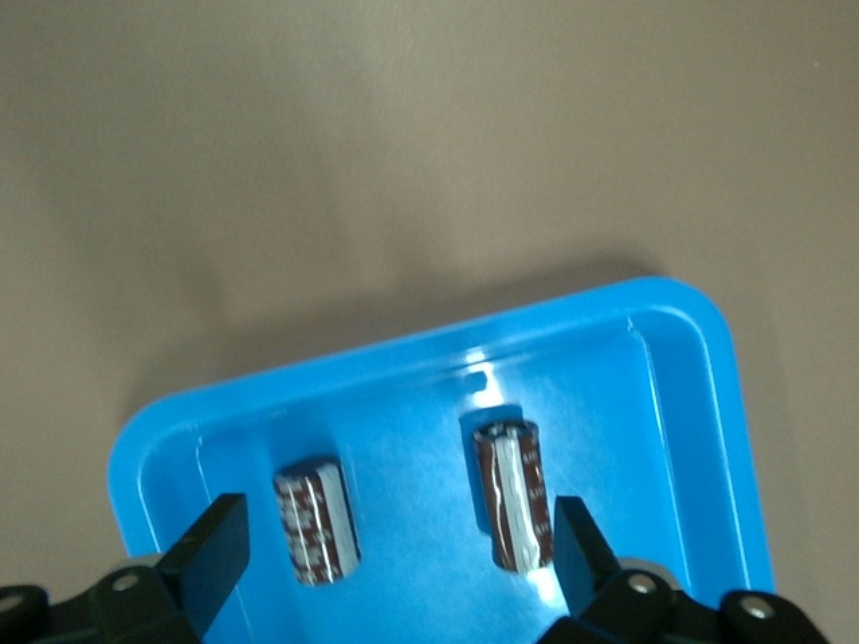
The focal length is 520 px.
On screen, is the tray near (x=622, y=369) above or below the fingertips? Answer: above
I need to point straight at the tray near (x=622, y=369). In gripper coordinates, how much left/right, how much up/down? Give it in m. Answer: right 0.099 m, up 0.035 m
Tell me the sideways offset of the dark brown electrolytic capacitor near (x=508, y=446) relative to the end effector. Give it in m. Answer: right 0.041 m
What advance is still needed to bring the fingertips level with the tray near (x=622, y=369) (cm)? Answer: 8.5 cm
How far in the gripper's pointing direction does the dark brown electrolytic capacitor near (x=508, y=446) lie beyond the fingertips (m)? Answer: 0.052 m
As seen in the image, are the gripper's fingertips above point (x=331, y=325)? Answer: no
